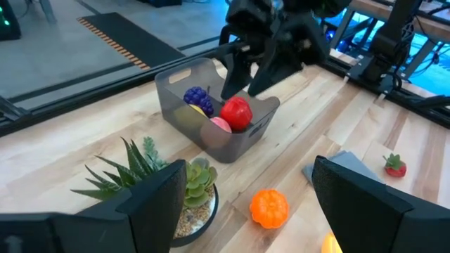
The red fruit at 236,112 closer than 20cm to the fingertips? No
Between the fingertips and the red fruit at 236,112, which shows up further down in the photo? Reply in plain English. The fingertips are further down in the photo.
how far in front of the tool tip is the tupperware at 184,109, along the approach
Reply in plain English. Approximately 26.4cm.
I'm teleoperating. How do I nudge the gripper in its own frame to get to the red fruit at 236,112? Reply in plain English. Move the gripper 0.5cm right, 5.9cm down and 30.2cm forward.
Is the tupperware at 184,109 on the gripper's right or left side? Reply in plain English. Left, as far as I can tell.
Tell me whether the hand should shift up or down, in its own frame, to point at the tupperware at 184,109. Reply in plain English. Move the gripper down.
